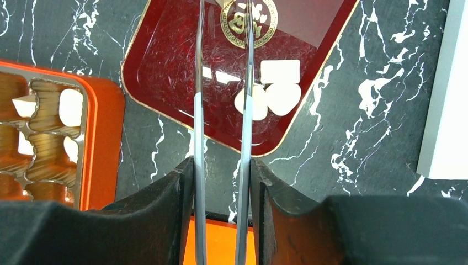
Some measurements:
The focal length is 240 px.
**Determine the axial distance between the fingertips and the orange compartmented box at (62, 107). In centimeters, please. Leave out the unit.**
7.6

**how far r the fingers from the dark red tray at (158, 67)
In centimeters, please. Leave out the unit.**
14.0

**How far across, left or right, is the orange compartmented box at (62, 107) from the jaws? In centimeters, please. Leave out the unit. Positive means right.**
-14.6

